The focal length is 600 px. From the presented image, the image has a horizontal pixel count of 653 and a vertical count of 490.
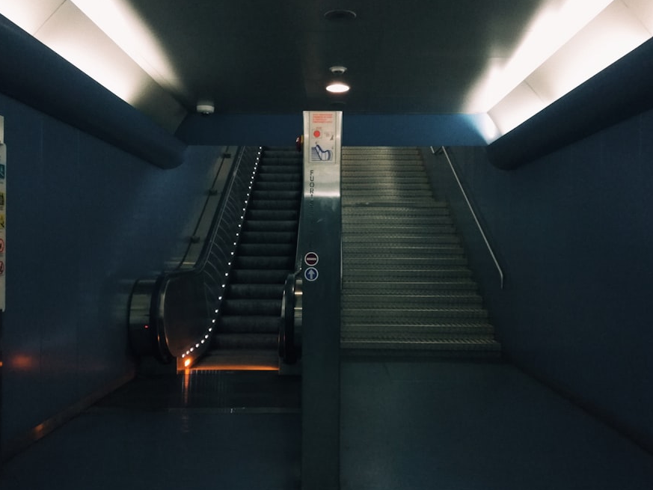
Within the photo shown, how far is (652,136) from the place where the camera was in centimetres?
420

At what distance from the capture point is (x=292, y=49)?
504cm

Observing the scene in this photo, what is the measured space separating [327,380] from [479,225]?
216 inches

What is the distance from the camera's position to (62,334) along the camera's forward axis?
4.64 meters

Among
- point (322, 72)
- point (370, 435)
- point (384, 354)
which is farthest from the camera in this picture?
point (384, 354)

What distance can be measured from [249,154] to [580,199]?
7542 millimetres

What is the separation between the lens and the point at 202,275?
303 inches

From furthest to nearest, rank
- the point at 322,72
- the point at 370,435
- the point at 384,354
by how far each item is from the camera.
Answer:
the point at 384,354 > the point at 322,72 > the point at 370,435

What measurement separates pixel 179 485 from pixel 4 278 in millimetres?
1607

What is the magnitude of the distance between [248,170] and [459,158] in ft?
13.1

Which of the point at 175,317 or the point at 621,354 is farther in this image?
the point at 175,317

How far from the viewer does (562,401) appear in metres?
5.54

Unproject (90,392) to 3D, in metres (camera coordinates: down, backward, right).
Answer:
(1.27, -5.21, -2.04)

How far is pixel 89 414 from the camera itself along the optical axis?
16.2 feet

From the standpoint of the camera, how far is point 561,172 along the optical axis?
5.75 metres

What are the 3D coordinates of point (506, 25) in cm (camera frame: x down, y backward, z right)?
(-165, -455, 135)

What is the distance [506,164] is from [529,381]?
2.40 meters

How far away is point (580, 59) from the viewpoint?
5.16 meters

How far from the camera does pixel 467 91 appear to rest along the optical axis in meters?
6.47

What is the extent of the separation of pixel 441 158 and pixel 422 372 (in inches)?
199

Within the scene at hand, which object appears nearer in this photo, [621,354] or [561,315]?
[621,354]

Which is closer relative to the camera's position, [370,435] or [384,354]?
[370,435]

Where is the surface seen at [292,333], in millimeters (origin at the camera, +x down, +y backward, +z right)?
(904, -6193, -345)
